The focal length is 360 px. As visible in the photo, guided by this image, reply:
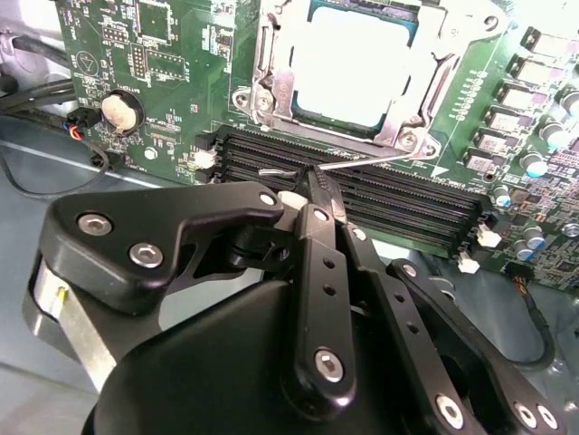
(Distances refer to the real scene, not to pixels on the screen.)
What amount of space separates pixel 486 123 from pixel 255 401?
15.0cm

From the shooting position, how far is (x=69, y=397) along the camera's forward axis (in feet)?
0.406

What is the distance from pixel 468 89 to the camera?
0.152m

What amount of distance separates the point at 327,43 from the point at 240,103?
2.15 inches

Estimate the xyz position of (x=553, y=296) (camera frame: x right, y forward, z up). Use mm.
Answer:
(151, 202, -47)

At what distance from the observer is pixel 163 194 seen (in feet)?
0.308

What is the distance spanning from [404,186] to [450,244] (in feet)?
0.148

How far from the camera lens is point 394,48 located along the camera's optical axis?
142 mm

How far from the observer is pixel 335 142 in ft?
0.595

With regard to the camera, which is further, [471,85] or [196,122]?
[196,122]

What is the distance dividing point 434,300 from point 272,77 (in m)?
0.115

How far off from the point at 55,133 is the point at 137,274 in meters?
0.223

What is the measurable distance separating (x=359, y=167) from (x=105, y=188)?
0.148 m

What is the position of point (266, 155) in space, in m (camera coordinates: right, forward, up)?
(-0.012, 0.193, 0.032)

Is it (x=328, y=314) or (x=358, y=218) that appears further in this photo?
(x=358, y=218)

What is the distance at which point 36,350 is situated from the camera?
135 millimetres

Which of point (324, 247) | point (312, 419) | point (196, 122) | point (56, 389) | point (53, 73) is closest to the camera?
point (312, 419)

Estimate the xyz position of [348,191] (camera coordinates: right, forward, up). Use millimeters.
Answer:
(33, 196, 12)

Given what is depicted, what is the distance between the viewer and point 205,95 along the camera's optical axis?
182 mm

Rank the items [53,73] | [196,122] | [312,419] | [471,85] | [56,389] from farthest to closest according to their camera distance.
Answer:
[53,73], [196,122], [471,85], [56,389], [312,419]

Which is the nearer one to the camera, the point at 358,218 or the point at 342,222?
the point at 342,222

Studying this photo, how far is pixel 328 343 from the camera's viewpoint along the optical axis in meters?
0.069

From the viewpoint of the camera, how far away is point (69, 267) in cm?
7.0
